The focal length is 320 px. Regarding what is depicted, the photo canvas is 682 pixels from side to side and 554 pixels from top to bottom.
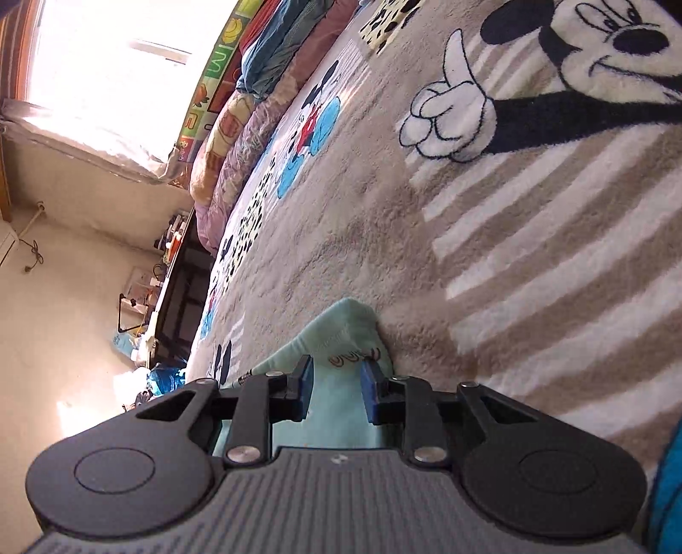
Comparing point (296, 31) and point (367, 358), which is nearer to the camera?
point (367, 358)

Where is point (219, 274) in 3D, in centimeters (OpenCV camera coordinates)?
(-36.3, -4.1, 92.9)

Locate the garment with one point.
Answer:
(341, 336)

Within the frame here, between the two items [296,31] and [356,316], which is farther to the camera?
[296,31]

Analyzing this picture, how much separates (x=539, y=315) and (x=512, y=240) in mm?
31

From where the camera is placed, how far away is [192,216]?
1.83 meters

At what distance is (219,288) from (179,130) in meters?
1.13

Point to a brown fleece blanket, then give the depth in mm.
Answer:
[489, 255], 110 mm

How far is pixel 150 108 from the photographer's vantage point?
4.328 ft

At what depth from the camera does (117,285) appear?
190.7 cm

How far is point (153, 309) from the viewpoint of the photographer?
6.104ft

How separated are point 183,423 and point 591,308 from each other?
111mm

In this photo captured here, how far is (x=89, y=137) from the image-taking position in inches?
48.62

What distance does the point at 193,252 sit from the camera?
2155 mm

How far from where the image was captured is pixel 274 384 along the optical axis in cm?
9.3

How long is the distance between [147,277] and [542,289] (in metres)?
2.48

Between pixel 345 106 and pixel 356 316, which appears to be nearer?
pixel 356 316

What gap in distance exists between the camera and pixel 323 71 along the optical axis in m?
0.61

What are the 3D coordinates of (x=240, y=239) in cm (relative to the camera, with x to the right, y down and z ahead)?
(-23.6, -11.7, 74.2)
